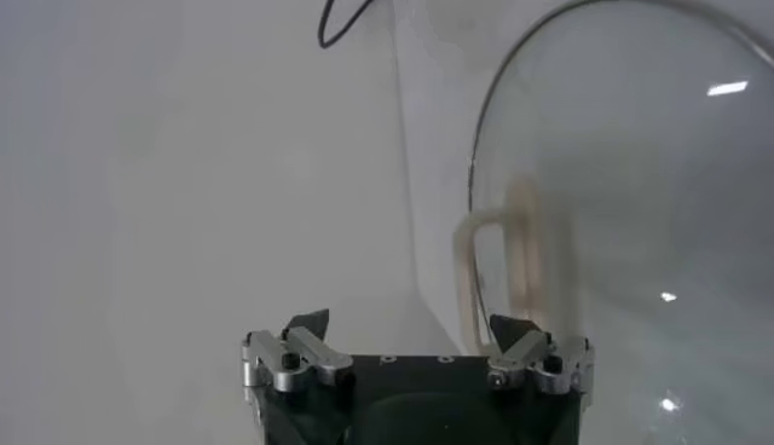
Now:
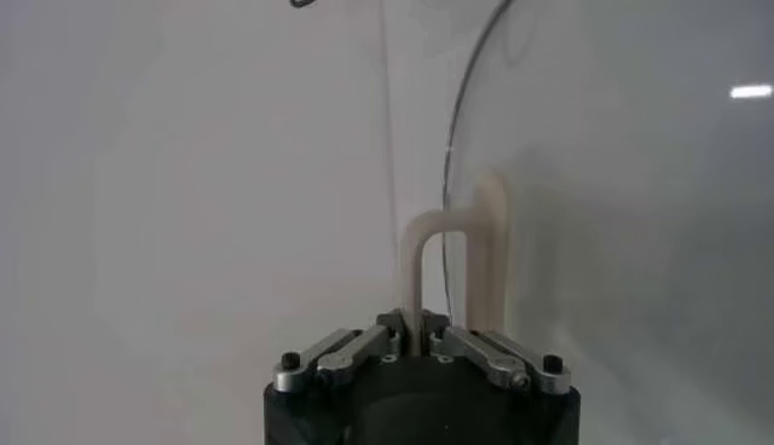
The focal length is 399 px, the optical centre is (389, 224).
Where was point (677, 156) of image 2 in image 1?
[647, 171]
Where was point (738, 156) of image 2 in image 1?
[683, 170]
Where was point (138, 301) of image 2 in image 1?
[182, 315]
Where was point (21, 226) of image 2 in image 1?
[80, 250]
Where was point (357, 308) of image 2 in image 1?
[380, 316]
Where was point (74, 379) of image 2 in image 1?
[123, 389]
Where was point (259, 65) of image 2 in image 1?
[290, 100]
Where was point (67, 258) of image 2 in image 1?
[119, 277]
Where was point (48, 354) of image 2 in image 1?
[101, 367]
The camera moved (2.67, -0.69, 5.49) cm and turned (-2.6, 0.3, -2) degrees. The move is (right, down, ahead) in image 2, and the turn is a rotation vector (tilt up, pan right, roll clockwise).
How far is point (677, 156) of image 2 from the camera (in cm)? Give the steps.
Same point in image 1: (647, 171)
Lens distortion: small
Without the rotation = (647, 171) rotated by (2.6, -0.3, 2) degrees = (648, 162)
Disparity in x = 648 − 677 = -29 px
Pixels from centre = 648 − 389 = 259 px
Depth = (focal length × move right − pixels from centre × move ahead) ÷ disparity = (399 × 2.67 − 259 × 5.49) ÷ (-29) = (1065.33 − 1421.91) ÷ (-29) = -356.58 ÷ (-29) = 12.3 cm
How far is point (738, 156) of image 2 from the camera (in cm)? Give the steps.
Same point in image 1: (683, 170)
Lens distortion: small
Without the rotation = (683, 170) rotated by (2.6, -0.3, 2) degrees = (684, 162)
Disparity in x = 684 − 738 = -54 px
Pixels from centre = 684 − 389 = 295 px
Depth = (focal length × move right − pixels from centre × move ahead) ÷ disparity = (399 × 2.67 − 295 × 5.49) ÷ (-54) = (1065.33 − 1619.55) ÷ (-54) = -554.22 ÷ (-54) = 10.3 cm
